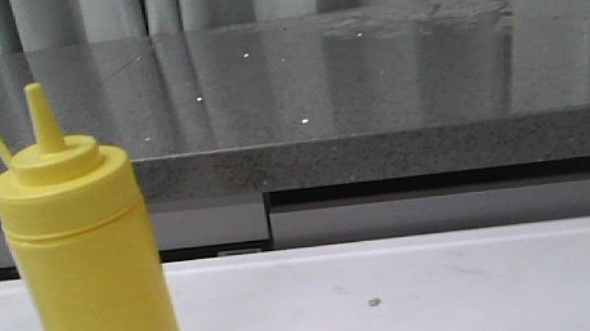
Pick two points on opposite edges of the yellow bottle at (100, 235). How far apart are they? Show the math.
Physical size ≈ 6.0 cm
Edge pixels: (19, 268), (147, 216)
Apparent size = √((147 - 19)² + (268 - 216)²) = 138 px
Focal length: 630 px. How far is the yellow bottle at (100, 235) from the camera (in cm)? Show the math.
Distance from the camera = focal length × physical size / apparent size = 630 × 6.0 / 138 = 27.4 cm
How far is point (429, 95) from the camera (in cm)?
55.0
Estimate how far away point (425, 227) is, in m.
0.540
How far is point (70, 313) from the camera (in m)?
0.285
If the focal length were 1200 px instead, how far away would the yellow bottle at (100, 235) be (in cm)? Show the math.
Distance from the camera = focal length × physical size / apparent size = 1200 × 6.0 / 138 = 52.2 cm
